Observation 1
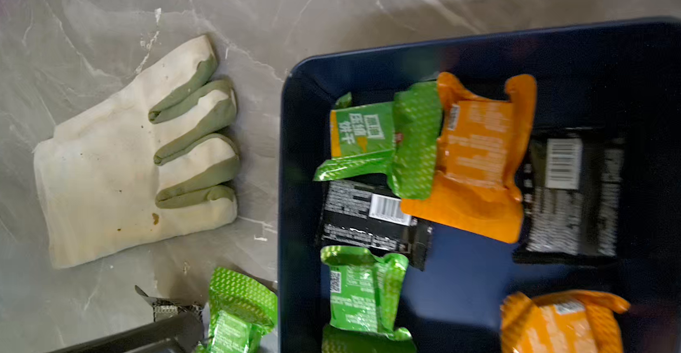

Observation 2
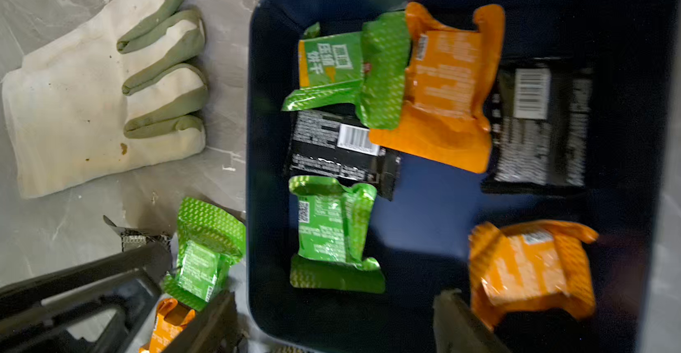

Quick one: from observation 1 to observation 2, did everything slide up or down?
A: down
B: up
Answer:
B: up
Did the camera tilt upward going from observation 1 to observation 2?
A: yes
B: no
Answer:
B: no
